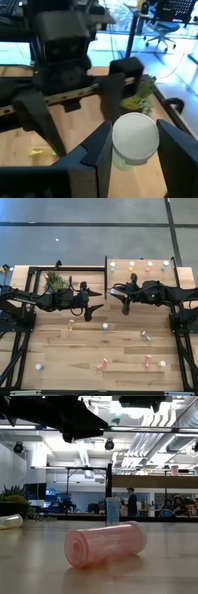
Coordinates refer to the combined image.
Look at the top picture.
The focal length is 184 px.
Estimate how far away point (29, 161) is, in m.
0.406
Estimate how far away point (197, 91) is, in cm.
252.6
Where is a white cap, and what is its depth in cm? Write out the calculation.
Pixel: (135, 137)
Edge pixels: (134, 112), (136, 165)
Apparent size = sqrt((136 - 134)^2 + (165 - 112)^2) = 53 px
Physical size: about 2.8 cm
Distance from the camera = focal length * physical size / apparent size = 184 * 2.8 / 53 = 9.7 cm
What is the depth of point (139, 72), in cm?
25.0
